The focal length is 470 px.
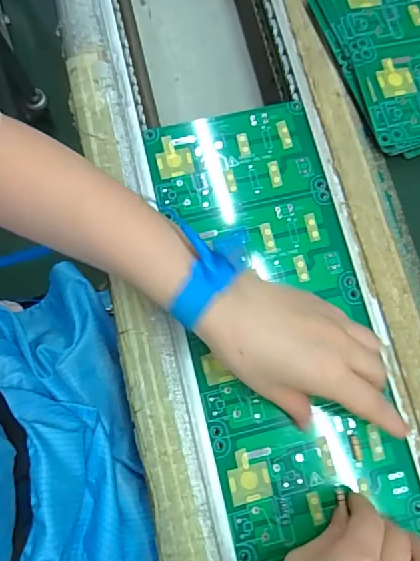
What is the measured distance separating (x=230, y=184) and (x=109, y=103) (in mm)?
118

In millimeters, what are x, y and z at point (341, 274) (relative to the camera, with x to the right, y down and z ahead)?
(104, -4, 358)

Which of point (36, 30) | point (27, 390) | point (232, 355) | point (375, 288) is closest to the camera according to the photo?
point (232, 355)

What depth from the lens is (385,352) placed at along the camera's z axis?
33.6cm

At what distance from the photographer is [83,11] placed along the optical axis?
42.2 centimetres

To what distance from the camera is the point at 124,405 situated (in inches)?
18.62

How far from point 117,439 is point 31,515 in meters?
0.10

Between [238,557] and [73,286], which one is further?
[73,286]

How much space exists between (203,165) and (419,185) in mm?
177

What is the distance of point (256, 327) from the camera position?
0.892 feet

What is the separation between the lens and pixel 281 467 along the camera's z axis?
0.33 meters

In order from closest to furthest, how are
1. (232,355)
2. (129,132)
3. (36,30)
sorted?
(232,355)
(129,132)
(36,30)

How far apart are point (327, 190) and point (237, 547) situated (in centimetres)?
27.6

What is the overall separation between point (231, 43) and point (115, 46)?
0.566 ft

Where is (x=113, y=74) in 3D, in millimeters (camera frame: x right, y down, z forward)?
(-79, -171, 402)

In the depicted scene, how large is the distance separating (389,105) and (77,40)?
26.4 centimetres

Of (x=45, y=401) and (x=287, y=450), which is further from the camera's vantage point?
(x=45, y=401)

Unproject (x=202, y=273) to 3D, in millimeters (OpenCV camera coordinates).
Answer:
(-3, -3, 268)

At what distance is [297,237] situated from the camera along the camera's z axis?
36.7cm

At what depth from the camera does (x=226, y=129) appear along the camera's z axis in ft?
1.29

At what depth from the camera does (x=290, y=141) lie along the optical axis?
390mm

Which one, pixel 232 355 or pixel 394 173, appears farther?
pixel 394 173

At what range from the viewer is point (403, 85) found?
0.36 meters
